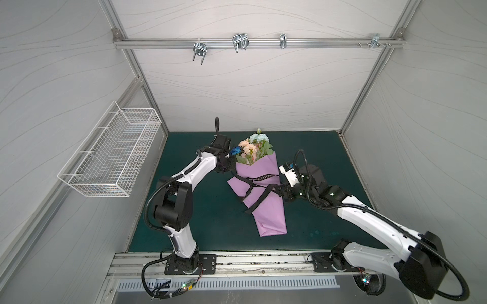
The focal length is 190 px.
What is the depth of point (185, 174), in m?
0.540
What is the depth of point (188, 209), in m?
0.507
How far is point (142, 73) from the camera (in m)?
0.940
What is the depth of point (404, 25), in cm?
78.2
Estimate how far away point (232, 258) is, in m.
0.771
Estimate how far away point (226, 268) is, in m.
0.743
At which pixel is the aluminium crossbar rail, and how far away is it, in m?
(120, 43), 0.789 m
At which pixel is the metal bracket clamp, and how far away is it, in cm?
(283, 42), 80.1 cm
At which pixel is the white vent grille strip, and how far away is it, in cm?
(200, 284), 71.2 cm
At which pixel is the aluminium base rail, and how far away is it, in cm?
(252, 263), 76.5 cm
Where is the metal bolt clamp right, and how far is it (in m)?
(375, 39), 0.783 m
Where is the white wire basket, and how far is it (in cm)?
(121, 150), 72.7 cm
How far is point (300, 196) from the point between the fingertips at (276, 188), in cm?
13.5
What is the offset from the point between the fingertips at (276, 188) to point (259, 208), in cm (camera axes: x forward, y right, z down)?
6.0, -6.7, 10.7
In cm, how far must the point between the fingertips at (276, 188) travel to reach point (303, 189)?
15.3
